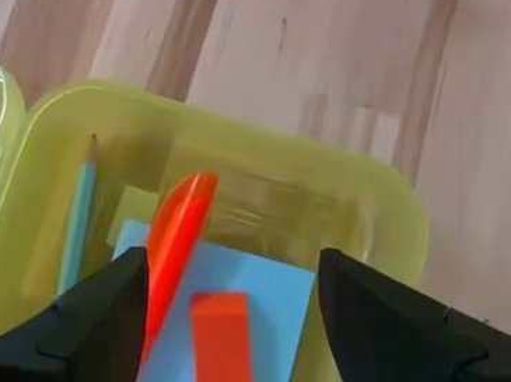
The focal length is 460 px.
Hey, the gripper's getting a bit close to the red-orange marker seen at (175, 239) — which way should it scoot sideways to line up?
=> left
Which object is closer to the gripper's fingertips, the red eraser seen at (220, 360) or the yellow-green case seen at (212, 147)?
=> the red eraser
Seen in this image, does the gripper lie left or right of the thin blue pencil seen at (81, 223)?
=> right
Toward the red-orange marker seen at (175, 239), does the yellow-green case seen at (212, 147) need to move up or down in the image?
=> down
